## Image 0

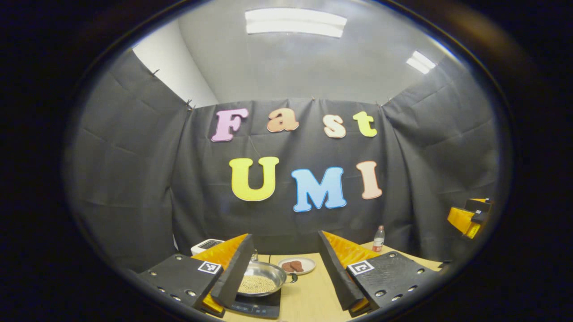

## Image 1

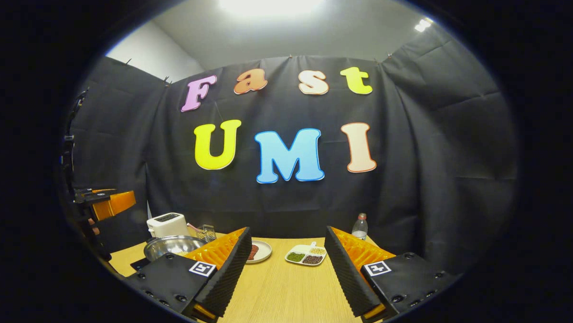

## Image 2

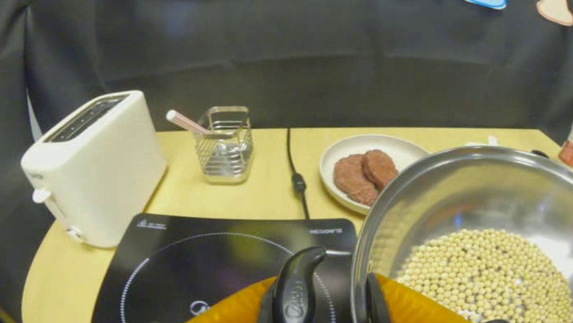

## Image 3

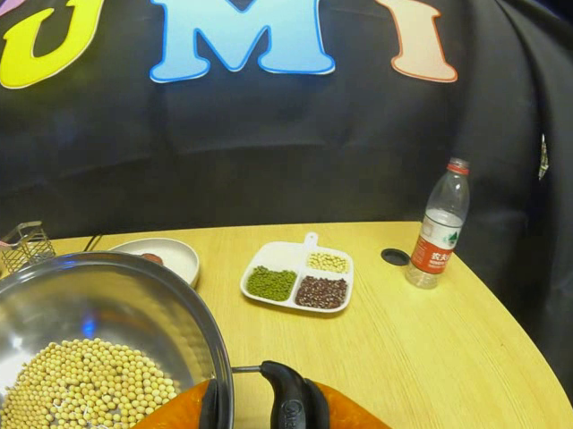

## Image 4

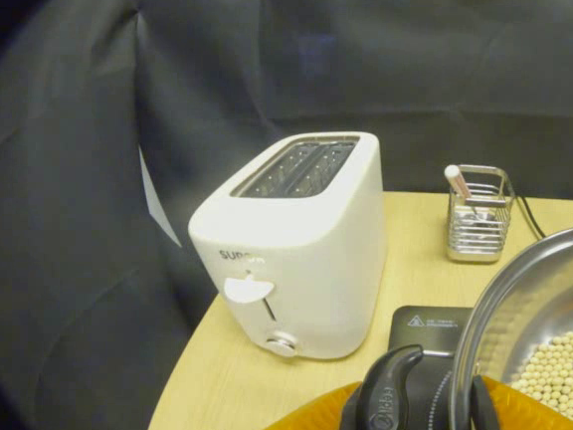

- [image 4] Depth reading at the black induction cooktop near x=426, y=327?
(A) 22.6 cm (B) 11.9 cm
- (A)
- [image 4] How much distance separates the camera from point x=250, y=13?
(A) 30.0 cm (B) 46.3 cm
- (B)
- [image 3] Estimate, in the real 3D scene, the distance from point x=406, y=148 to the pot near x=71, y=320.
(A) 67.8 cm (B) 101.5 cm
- (A)
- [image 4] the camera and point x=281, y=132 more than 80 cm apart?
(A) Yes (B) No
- (B)
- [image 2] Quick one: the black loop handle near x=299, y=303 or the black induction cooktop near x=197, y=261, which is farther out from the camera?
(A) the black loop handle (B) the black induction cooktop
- (B)
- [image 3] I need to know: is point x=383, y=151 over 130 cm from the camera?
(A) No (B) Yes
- (A)
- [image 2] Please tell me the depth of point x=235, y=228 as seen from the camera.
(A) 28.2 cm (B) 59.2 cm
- (A)
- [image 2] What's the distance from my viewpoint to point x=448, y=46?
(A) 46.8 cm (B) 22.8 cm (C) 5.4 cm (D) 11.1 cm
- (A)
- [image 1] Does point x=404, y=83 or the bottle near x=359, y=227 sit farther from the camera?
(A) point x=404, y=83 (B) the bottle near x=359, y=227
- (A)
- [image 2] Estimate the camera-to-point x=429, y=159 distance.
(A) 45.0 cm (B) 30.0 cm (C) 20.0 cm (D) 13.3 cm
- (C)
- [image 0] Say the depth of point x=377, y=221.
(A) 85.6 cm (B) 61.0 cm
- (A)
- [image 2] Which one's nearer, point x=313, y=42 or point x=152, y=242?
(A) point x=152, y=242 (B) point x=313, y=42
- (A)
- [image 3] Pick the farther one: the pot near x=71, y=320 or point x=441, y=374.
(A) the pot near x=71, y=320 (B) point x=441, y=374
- (B)
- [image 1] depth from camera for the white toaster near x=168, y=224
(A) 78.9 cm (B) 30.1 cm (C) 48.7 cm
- (C)
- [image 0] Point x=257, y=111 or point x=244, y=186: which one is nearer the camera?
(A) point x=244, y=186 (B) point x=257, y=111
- (A)
